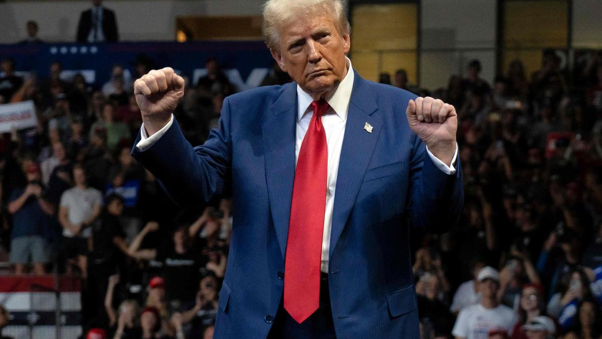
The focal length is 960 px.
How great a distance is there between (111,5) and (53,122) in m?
5.14

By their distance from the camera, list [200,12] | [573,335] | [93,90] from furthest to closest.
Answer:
[200,12]
[93,90]
[573,335]

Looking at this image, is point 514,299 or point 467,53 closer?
point 514,299

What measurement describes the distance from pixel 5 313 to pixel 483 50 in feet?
29.2

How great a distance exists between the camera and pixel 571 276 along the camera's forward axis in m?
8.54

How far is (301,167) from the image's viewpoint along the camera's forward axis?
253 cm

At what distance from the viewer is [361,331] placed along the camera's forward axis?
2408mm

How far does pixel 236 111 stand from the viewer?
108 inches

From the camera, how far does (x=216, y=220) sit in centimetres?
988

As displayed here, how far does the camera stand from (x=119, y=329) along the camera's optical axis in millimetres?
9079

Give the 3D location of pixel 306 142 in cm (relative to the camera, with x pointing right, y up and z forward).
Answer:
(1, 7, 255)

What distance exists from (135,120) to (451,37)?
6.12 metres

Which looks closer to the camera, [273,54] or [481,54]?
[273,54]

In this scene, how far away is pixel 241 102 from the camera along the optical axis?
276 cm

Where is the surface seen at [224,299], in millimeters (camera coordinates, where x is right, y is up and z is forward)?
(-201, -342, 2530)

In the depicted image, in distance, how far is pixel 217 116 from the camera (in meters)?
11.9

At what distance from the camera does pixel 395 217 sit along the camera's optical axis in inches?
98.4

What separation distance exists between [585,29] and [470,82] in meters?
3.89

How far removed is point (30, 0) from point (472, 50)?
796 cm

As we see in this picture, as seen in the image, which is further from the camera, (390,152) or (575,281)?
(575,281)

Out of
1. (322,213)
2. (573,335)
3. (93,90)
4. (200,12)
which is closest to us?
(322,213)

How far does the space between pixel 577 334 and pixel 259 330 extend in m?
6.33

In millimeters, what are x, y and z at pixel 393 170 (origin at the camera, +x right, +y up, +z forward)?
(244, -2, 2519)
